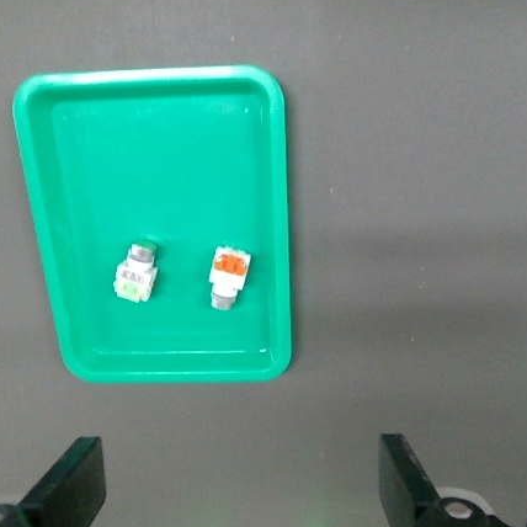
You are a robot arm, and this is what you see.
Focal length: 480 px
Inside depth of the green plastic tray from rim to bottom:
0.03 metres
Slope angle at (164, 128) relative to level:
0°
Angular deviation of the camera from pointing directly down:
17°
